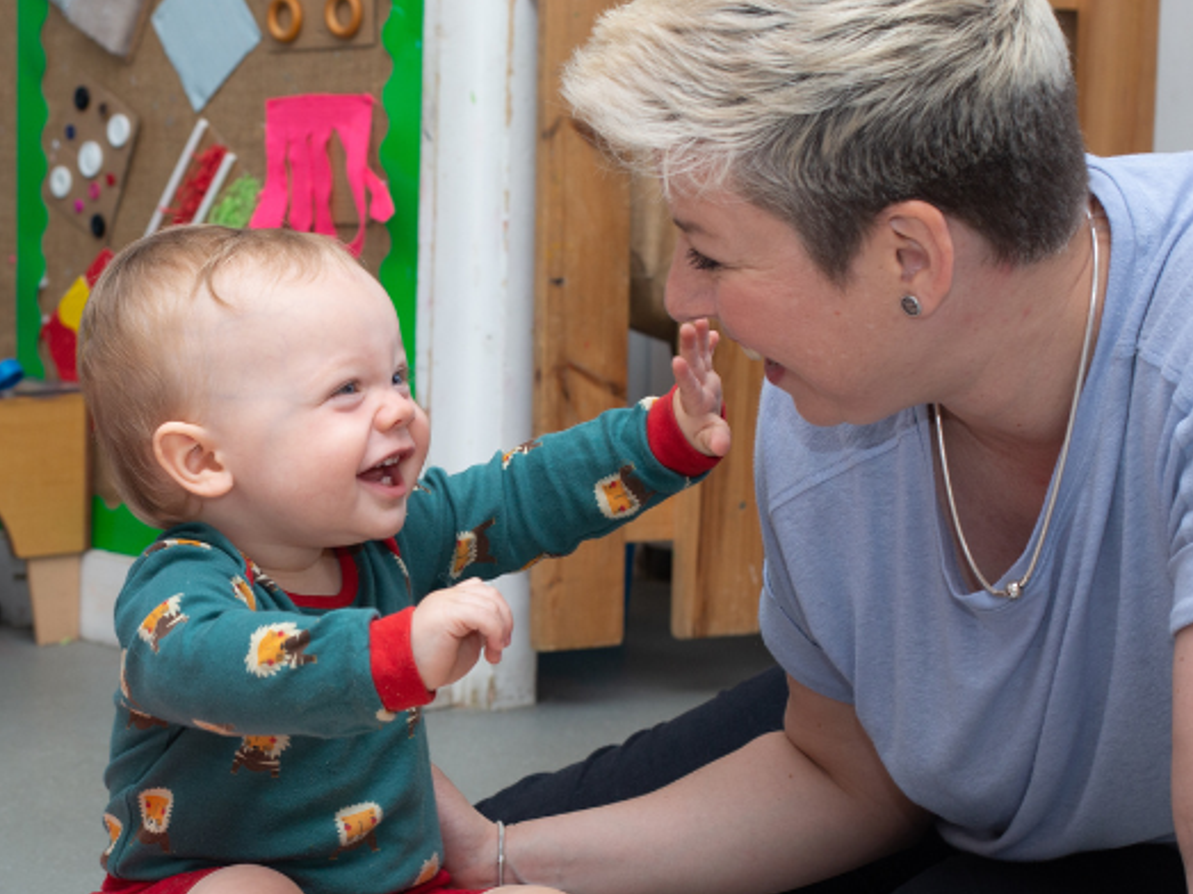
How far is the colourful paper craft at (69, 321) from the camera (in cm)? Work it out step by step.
Edge pixels: (103, 248), (63, 381)
True size ≈ 23.0 cm
Size in pixels = √((103 − 63)² + (381 − 248)²) = 139 px
Focal length ≈ 1900 px
Distance = focal length × true size / size in pixels = 1900 × 23.0 / 139 = 314.4 cm
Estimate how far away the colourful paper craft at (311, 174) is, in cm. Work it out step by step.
Edge pixels: (356, 94), (356, 257)
True size ≈ 22.7 cm
Size in pixels = 257 − 94 = 163 px
Distance = focal length × true size / size in pixels = 1900 × 22.7 / 163 = 264.6 cm
